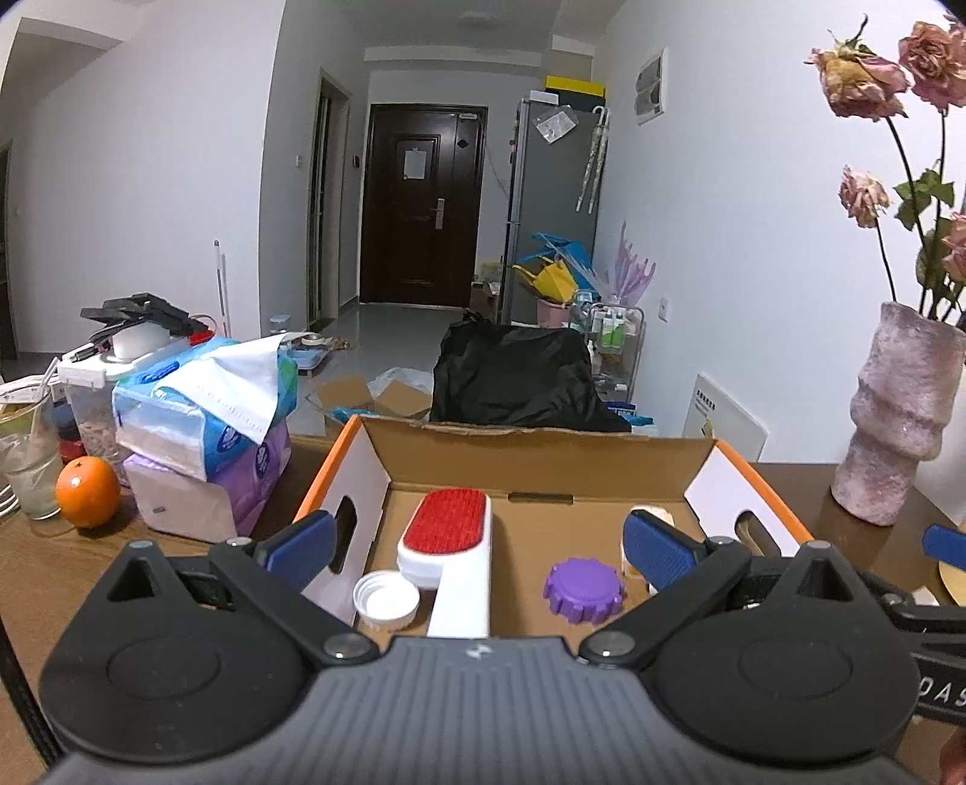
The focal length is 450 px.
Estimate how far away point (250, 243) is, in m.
2.22
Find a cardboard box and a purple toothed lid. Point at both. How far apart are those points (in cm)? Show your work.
Cardboard box: pixel (404, 401), depth: about 179.0 cm
Purple toothed lid: pixel (585, 590), depth: about 27.3 cm
Offset in the image plane: about 39.7 cm
Depth offset = 179.0 - 27.3 = 151.7 cm
Straight-line distance = sqrt(offset in the image plane^2 + depth offset^2) = sqrt(39.7^2 + 151.7^2) = 156.8 cm
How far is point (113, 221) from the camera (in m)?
2.04
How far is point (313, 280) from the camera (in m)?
3.39
